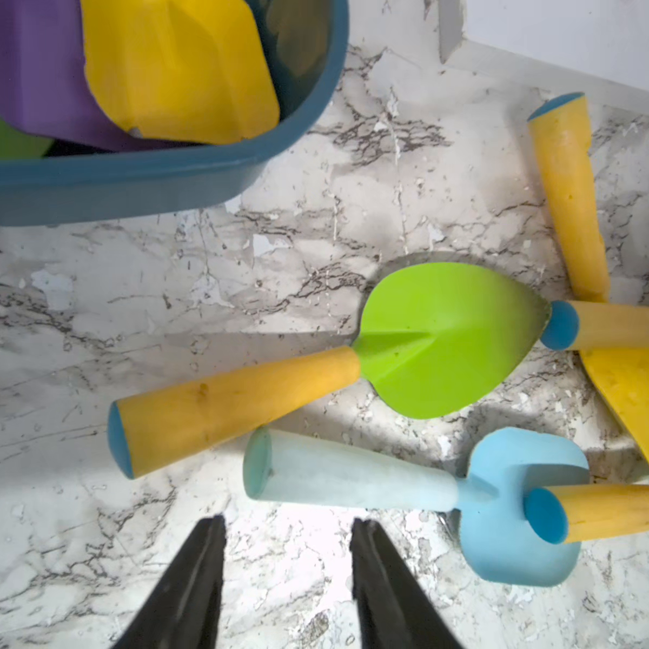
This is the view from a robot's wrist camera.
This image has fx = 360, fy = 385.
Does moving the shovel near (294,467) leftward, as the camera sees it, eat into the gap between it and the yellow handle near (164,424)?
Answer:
Yes.
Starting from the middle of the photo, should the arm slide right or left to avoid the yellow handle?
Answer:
Right.
